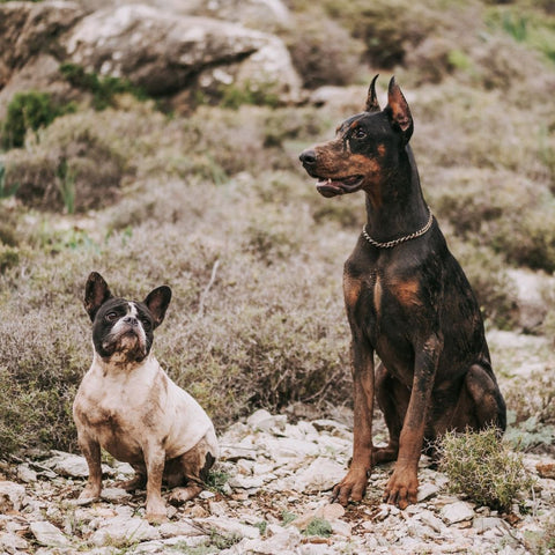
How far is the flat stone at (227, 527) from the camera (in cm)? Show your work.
Edges: (194, 521), (259, 530)
True span ≈ 29.6 cm
Apparent span = √((259 - 194)² + (530 - 521)²) = 66 px
Focal length ≈ 730 px
Depth = focal length · true span / apparent span = 730 · 29.6 / 66 = 327.4 cm
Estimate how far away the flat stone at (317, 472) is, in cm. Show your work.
Edges: (298, 491), (337, 462)
True span ≈ 26.3 cm
Apparent span = √((337 - 298)² + (491 - 462)²) = 49 px
Depth = focal length · true span / apparent span = 730 · 26.3 / 49 = 391.8 cm
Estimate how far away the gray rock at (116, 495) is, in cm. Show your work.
Edges: (100, 493), (132, 498)
True span ≈ 15.6 cm
Apparent span = √((132 - 100)² + (498 - 493)²) = 32 px
Depth = focal length · true span / apparent span = 730 · 15.6 / 32 = 355.9 cm
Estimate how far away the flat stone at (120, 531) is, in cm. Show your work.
Edges: (89, 538), (160, 536)
True span ≈ 30.5 cm
Apparent span = √((160 - 89)² + (538 - 536)²) = 71 px
Depth = focal length · true span / apparent span = 730 · 30.5 / 71 = 313.6 cm
